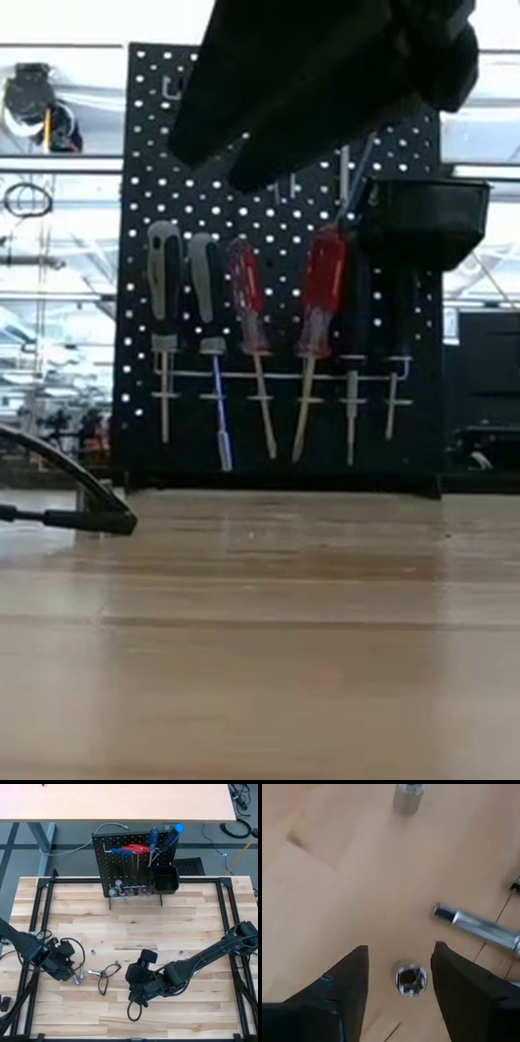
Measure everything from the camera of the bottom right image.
the small upright silver socket located at (410,980) camera distance	11.8 centimeters
gripper-frame in-plane fingertip move to the small upright silver socket located at (410,980)	0.7 centimeters right, then 1.6 centimeters down
